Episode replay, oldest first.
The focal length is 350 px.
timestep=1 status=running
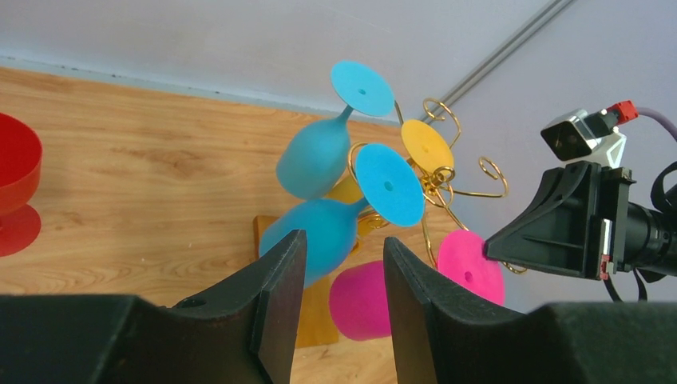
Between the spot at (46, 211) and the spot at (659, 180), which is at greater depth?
spot at (46, 211)

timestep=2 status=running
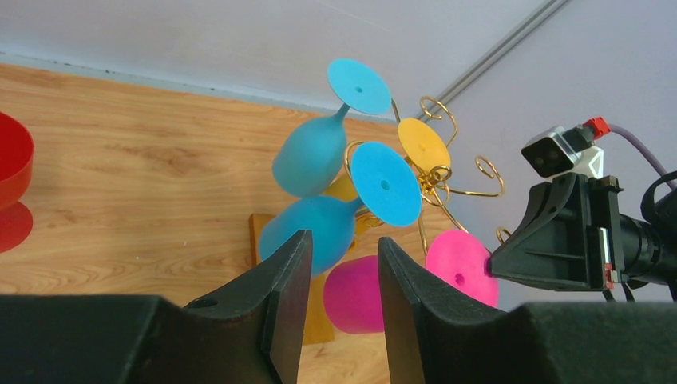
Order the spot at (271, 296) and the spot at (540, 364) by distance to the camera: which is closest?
spot at (540, 364)

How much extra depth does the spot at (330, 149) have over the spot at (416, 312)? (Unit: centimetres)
33.7

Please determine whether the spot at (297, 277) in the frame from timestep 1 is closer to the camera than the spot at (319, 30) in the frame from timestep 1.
yes

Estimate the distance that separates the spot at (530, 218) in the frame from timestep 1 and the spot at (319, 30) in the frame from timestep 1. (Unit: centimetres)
52.6

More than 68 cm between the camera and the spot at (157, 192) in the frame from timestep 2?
no

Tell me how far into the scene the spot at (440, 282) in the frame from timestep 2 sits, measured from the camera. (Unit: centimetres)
9.1

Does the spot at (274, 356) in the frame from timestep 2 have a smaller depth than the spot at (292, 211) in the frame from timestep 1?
yes

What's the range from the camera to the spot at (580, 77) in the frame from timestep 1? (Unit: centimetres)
75.1

